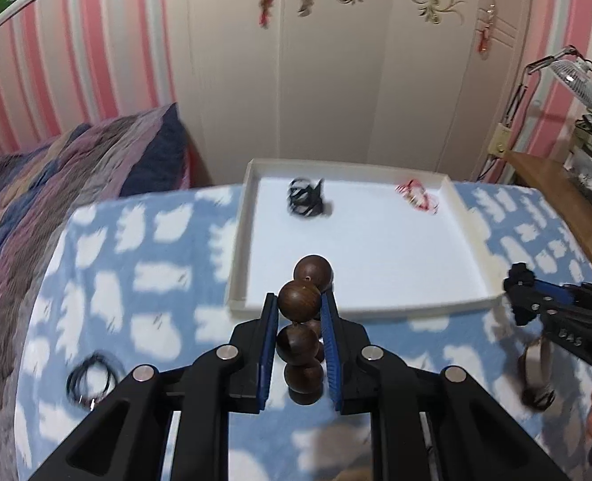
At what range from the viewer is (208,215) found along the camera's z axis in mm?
370

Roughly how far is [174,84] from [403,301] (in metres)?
1.03

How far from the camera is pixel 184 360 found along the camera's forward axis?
0.791 ft

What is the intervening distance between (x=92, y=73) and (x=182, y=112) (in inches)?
38.38

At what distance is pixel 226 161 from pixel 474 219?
999 mm

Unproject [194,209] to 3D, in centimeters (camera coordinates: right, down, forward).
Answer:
(-14.7, -4.5, 37.7)

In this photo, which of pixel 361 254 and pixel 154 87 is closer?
pixel 361 254

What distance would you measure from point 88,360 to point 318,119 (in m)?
1.09

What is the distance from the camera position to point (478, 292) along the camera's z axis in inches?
12.20

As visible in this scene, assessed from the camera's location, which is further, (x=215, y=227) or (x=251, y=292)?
(x=215, y=227)

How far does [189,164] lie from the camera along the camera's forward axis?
96.7 centimetres

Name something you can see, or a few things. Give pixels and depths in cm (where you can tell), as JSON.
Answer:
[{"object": "blue cloud-pattern cloth", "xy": [130, 297], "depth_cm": 27.7}, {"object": "wooden desk", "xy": [566, 190]}, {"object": "wardrobe", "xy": [343, 62], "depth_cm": 86.6}, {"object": "brown wooden bead bracelet", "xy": [304, 302]}, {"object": "quilted bed", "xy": [32, 199]}, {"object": "red string bracelet", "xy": [419, 195]}]

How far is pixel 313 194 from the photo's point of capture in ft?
1.17

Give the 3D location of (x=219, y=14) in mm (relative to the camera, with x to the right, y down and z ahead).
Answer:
(-262, -763, 671)

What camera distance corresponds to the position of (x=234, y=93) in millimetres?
912

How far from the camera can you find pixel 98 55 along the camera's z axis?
102.9cm

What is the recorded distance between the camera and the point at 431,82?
3.073 ft

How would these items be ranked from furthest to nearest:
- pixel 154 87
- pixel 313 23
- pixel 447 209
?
pixel 154 87 > pixel 313 23 > pixel 447 209
